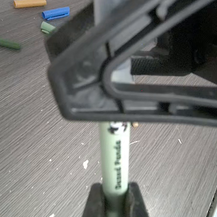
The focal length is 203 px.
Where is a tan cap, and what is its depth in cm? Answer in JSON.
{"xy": [30, 2], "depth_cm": 37.9}
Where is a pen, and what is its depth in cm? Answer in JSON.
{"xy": [118, 158], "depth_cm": 7.5}
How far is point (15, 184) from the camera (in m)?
0.247
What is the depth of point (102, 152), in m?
0.075
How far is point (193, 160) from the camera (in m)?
0.370
